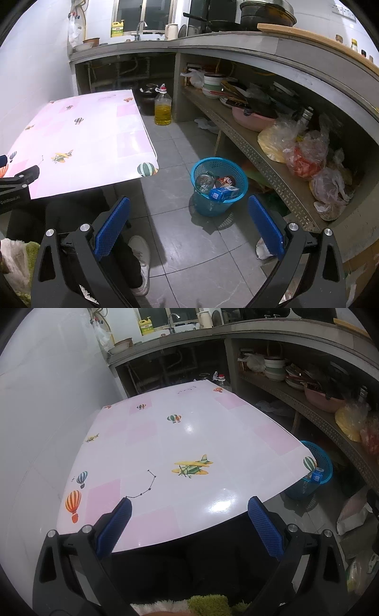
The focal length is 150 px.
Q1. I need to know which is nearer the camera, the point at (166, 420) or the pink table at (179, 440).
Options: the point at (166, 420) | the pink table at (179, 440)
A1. the pink table at (179, 440)

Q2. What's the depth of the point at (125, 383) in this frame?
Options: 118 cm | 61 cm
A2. 118 cm

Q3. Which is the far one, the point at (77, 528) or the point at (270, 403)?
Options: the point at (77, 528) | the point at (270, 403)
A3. the point at (270, 403)

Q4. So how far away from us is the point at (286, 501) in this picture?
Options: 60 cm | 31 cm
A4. 60 cm

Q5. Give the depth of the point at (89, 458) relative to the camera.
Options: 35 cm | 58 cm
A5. 35 cm

